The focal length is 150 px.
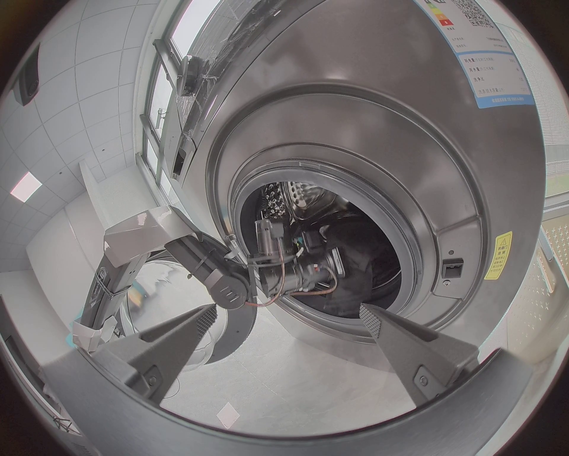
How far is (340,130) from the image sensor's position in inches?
4.18

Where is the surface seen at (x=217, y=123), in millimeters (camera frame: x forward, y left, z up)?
(163, 85, 132)

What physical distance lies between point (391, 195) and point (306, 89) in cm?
11.0

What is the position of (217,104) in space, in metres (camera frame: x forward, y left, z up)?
(0.142, 0.079, 0.144)

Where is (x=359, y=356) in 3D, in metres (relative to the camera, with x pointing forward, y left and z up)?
(0.331, -0.213, -0.367)

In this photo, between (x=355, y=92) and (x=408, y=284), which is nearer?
(x=355, y=92)

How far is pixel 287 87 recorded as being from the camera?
10.0 centimetres

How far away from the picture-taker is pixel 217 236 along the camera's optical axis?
38.3 cm

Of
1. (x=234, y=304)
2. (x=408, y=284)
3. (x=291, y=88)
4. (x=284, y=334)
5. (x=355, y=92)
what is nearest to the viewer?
(x=355, y=92)

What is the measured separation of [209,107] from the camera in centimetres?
15.0

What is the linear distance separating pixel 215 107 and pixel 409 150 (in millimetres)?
205

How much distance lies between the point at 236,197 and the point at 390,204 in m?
0.208

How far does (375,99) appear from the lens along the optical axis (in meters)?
0.076

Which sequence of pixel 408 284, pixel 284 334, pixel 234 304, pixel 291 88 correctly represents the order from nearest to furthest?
pixel 291 88
pixel 408 284
pixel 234 304
pixel 284 334

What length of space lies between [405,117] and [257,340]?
894 millimetres

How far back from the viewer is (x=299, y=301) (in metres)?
0.343

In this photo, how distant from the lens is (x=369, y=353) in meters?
0.290

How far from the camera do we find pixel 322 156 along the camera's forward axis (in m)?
0.130

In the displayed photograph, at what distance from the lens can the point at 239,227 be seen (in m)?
0.289

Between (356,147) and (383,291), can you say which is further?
(383,291)

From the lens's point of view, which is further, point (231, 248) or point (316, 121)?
point (231, 248)

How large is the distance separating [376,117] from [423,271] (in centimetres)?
15.2

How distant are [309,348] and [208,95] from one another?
77.2cm
